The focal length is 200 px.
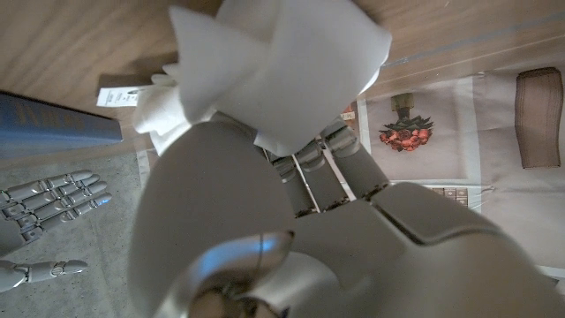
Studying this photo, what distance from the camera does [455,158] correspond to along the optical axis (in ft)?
1.307

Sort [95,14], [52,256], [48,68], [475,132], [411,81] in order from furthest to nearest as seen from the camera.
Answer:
[52,256], [475,132], [411,81], [48,68], [95,14]

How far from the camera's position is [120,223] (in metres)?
0.813

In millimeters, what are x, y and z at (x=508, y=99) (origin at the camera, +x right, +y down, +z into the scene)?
(419, -108, 357)

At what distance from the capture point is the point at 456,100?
1.272ft

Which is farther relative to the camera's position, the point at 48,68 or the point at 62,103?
the point at 62,103

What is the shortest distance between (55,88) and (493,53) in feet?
1.388

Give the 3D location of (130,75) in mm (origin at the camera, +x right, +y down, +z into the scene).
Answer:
(-92, -50, 122)

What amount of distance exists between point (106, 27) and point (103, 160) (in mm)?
952

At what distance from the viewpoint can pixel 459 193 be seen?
404 millimetres

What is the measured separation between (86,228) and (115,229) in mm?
91

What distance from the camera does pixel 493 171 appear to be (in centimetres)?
37.5

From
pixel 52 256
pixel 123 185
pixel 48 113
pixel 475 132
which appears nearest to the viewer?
pixel 48 113

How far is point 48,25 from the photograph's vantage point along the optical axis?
0.070m

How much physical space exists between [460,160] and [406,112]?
0.134 meters

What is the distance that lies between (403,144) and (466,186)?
13.8cm

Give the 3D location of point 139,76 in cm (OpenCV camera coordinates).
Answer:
(-8.7, -5.1, 12.4)

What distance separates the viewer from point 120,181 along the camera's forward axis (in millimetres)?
827

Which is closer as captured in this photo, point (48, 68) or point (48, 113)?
point (48, 68)

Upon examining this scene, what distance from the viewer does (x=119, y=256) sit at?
31.51 inches

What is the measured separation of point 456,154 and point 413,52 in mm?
334

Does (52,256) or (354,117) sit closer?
(354,117)

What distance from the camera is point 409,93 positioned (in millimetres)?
417
